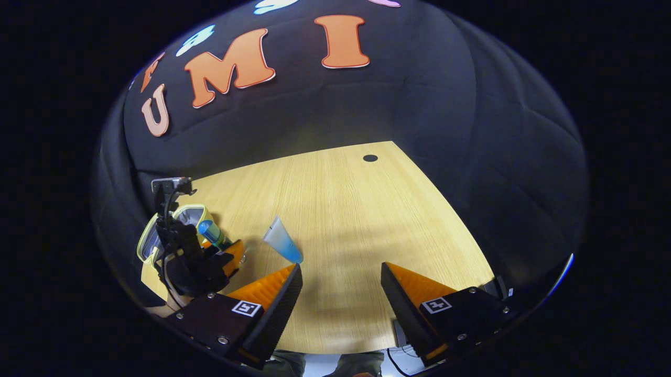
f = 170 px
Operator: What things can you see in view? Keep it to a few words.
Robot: Wooden table, white-and-blue tube, yellow container, another gripper, black cloth, colourful letters.
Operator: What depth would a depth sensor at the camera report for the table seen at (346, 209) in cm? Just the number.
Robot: 40.6
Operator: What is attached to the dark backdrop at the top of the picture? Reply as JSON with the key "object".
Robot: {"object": "large colourful letters"}
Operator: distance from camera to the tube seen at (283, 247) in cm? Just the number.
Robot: 24.1
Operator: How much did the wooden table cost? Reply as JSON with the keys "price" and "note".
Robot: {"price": null, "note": "The table's price can't be told from the photo."}
